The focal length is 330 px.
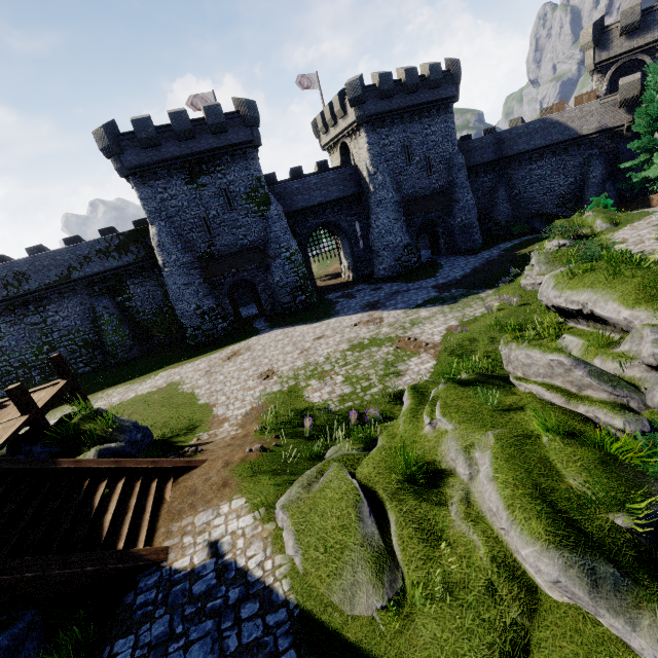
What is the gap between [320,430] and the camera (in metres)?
12.2

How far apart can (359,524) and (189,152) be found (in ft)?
91.8

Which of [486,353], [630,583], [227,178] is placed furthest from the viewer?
[227,178]

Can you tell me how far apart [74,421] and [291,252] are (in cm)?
2180

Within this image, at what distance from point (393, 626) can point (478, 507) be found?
2.21m

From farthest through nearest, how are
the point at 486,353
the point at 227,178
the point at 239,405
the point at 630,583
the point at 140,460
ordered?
the point at 227,178 → the point at 239,405 → the point at 486,353 → the point at 140,460 → the point at 630,583

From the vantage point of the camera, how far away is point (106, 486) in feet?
27.1

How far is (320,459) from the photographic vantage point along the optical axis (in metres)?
9.77

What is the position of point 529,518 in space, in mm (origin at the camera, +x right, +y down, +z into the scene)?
(2713, 2561, 4441)

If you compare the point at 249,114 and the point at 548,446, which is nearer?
the point at 548,446

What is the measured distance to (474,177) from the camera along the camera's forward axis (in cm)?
3647

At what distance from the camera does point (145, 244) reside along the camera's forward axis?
2834 centimetres

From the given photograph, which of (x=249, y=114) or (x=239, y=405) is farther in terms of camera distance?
(x=249, y=114)

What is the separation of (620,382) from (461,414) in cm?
311

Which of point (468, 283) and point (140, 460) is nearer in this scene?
point (140, 460)

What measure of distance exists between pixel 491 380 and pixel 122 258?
98.7 feet

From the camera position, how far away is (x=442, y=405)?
300 inches

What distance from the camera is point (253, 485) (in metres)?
8.12

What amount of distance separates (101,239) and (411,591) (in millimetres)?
32088

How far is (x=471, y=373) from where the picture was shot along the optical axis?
9.98 metres

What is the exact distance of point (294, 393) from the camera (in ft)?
50.4

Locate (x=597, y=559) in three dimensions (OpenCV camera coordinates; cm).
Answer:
(331, 284, 405)

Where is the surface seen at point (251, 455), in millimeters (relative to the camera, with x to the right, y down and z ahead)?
(-2300, 3763, 9750)
